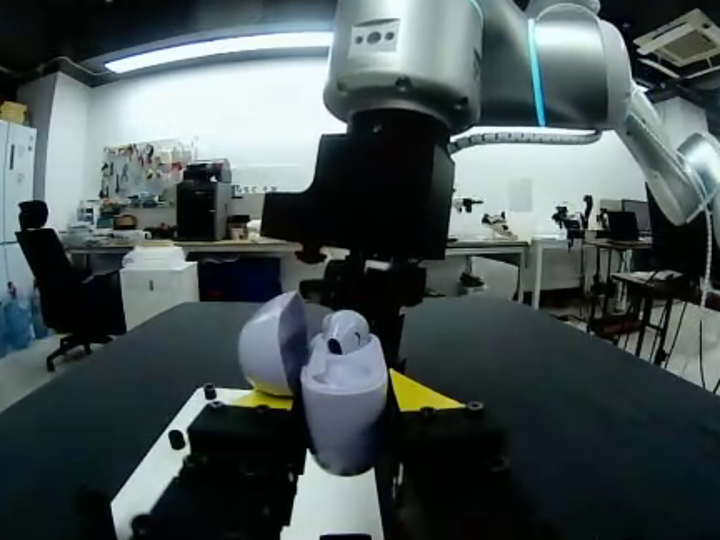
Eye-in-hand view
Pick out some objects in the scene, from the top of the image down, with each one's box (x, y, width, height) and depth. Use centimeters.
1. black coffee machine: [177, 160, 55, 82]; 253.6 cm
2. black office chair: [15, 200, 110, 172]; 171.2 cm
3. black monitor: [622, 200, 28, 35]; 297.5 cm
4. white wireless earbud: [322, 310, 48, 45]; 10.7 cm

